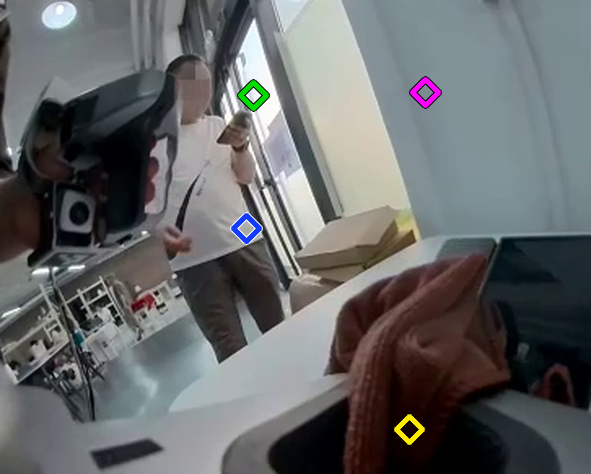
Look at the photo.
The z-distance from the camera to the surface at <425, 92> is 0.45 m.
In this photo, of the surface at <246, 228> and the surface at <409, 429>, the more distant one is the surface at <246, 228>.
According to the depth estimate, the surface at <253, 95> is 1.96 m from the camera.
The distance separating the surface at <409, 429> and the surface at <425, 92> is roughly 0.60 m.
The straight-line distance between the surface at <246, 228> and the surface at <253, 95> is 1.42 m.
